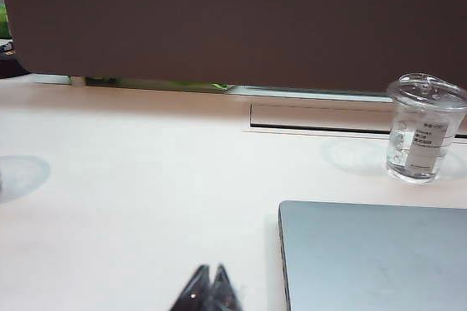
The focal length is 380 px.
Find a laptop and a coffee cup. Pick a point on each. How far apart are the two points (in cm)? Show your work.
Laptop: pixel (392, 261), depth ~ 30.9 cm
Coffee cup: pixel (425, 138), depth ~ 42.3 cm
Difference in the image plane ~ 12.6 cm
Depth difference = 42.3 - 30.9 = 11.4 cm
Total distance = sqrt(difference in the image plane**2 + depth difference**2) = sqrt(12.6**2 + 11.4**2) = 17.0 cm
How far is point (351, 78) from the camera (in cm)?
67.4
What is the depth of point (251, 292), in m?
0.30
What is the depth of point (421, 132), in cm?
42.1
